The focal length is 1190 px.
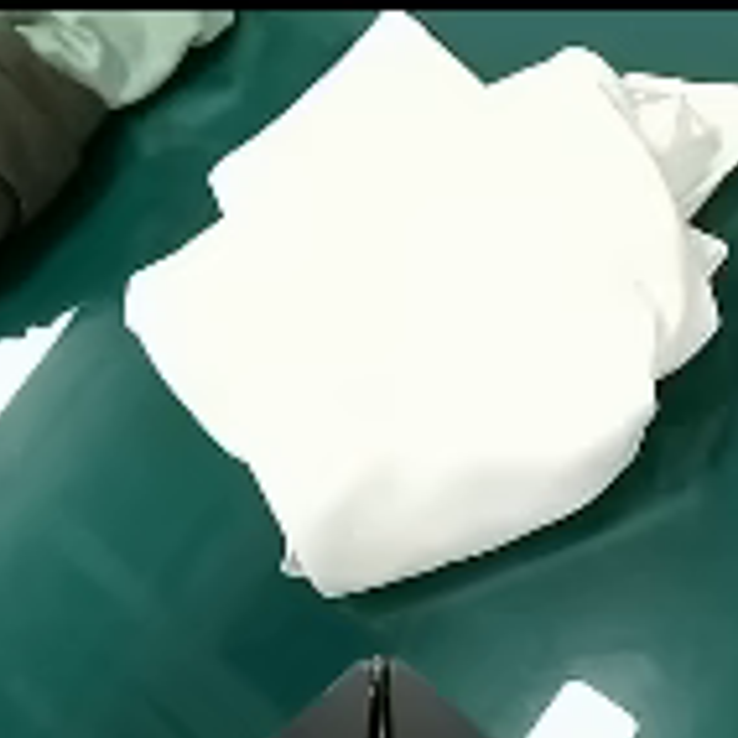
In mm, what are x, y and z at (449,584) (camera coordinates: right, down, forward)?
(35, 93, 512)

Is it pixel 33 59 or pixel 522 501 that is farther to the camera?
pixel 33 59

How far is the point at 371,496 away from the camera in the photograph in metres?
0.467

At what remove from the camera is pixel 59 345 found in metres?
0.671

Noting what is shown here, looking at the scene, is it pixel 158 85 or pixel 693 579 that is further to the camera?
pixel 158 85

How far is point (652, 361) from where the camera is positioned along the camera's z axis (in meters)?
0.457

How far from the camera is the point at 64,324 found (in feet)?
2.223

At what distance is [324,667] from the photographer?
51.4 cm

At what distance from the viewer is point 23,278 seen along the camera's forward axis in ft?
2.328

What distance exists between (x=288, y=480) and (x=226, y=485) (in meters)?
0.119

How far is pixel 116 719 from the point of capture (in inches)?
21.29

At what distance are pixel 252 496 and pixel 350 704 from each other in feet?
1.418

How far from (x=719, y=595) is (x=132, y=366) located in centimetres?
33.0

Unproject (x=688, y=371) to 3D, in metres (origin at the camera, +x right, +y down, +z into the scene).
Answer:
(0.136, 0.002, 0.518)

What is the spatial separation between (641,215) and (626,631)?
0.164 meters

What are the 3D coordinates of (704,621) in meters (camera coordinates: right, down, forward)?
(0.132, 0.099, 0.465)

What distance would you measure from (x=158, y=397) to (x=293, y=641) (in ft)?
0.540

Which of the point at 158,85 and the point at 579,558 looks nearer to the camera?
the point at 579,558

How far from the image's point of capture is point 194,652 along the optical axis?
542 millimetres

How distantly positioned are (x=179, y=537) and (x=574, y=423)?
220 mm

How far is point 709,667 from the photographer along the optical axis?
1.494 feet
